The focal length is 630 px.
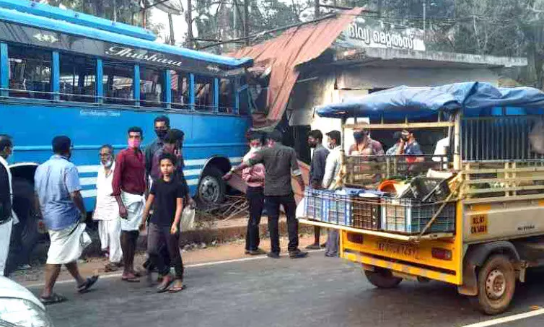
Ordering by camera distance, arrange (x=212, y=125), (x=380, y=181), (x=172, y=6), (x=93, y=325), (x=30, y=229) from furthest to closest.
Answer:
(x=172, y=6) > (x=212, y=125) > (x=30, y=229) > (x=380, y=181) > (x=93, y=325)

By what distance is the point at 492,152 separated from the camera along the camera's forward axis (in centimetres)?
594

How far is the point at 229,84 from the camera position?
1268 cm

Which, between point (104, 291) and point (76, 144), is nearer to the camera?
point (104, 291)

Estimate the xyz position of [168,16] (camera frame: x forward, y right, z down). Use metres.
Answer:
(32.35, -5.35, -7.57)

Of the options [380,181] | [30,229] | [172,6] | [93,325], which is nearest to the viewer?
[93,325]

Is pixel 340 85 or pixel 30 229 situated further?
pixel 340 85

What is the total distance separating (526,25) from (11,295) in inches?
968

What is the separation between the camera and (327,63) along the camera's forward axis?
13.9 meters

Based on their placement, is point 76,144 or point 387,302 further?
point 76,144

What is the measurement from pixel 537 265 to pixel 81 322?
436 centimetres

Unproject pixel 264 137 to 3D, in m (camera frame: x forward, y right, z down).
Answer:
(10.21, -0.12, -0.42)

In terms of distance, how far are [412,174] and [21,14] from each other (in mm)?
5539

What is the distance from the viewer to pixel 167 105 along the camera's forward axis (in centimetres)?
1095

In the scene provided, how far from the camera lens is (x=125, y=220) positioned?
7277mm

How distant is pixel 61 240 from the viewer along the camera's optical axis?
6361 mm

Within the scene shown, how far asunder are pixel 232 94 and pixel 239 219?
2.68m

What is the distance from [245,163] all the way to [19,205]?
303 cm

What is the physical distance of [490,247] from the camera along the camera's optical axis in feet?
18.4

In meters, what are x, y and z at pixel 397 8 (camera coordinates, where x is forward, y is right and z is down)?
(26.40, 5.29, -6.51)

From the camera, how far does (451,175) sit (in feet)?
18.2

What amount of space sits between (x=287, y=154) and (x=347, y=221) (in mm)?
2808

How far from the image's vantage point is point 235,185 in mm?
12376
